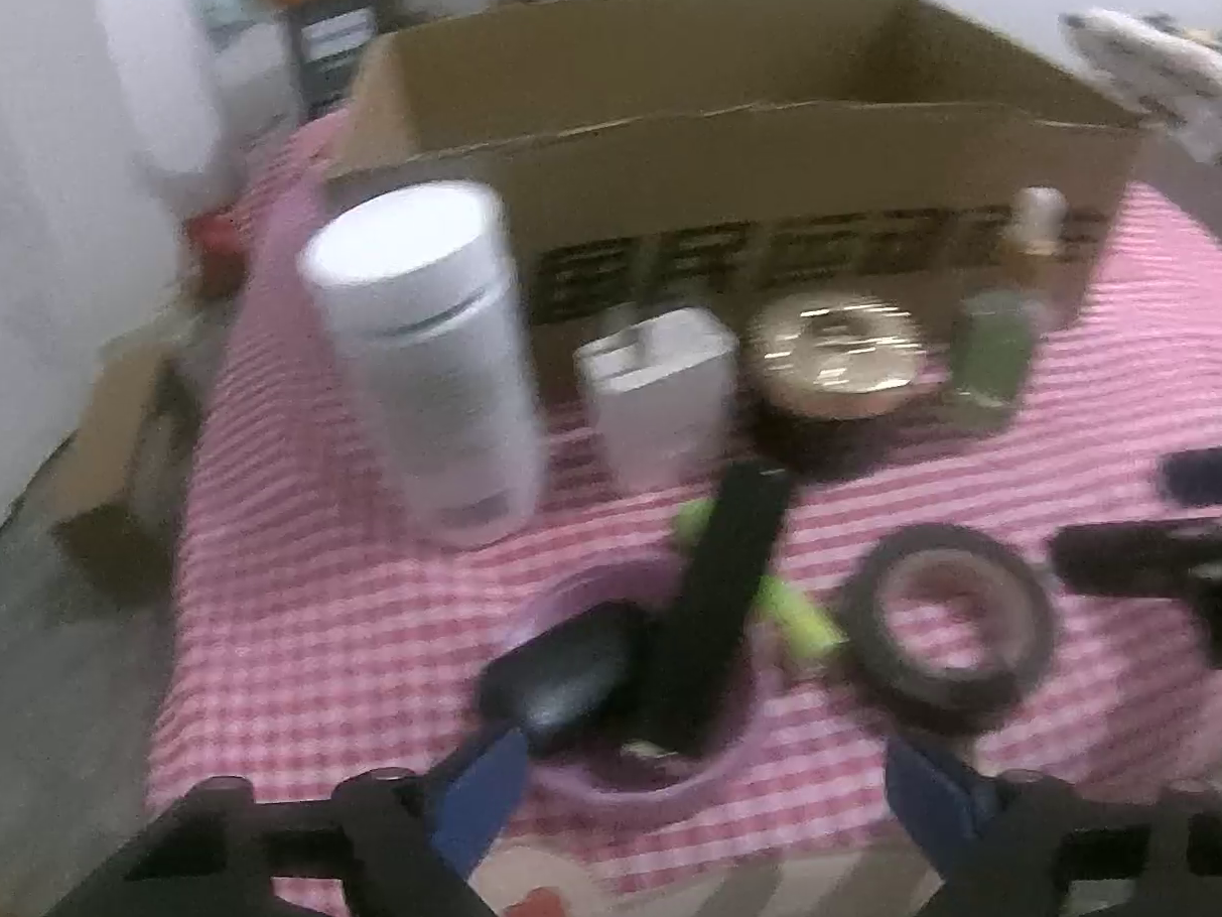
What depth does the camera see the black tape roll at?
approx. 0.226 m
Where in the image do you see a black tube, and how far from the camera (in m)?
x=720, y=603, 0.189 m
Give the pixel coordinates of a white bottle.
x=433, y=371
